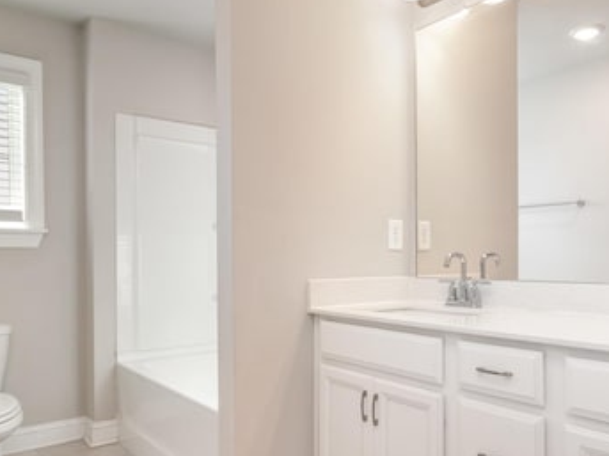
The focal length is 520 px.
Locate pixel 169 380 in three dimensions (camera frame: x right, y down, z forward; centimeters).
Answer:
(-70, 80, 269)

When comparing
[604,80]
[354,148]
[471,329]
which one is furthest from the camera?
[354,148]

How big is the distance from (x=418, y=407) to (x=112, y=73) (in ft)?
8.50

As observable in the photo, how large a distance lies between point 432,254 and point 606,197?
27.8 inches

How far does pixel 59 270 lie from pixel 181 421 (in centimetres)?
132

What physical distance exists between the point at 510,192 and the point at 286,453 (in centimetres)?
128

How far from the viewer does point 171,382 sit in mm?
2642

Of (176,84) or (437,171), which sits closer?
(437,171)

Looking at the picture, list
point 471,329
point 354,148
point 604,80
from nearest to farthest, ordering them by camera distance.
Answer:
point 471,329 < point 604,80 < point 354,148

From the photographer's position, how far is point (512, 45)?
6.50ft

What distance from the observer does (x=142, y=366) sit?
295cm

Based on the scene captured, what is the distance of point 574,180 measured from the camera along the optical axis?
179 cm

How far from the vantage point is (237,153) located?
5.79ft

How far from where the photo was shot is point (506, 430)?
1250 mm

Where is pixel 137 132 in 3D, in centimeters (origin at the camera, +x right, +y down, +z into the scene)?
(-98, -55, 319)

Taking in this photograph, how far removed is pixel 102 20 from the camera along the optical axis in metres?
3.12

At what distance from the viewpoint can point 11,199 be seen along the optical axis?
2.96 m

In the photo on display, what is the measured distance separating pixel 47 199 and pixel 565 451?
9.48 ft

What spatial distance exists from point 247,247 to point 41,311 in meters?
1.83

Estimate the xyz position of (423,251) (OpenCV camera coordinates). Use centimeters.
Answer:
(51, 10, 222)

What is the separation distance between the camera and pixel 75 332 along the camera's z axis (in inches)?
122

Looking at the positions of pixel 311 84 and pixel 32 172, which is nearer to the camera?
pixel 311 84

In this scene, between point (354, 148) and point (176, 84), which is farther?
point (176, 84)
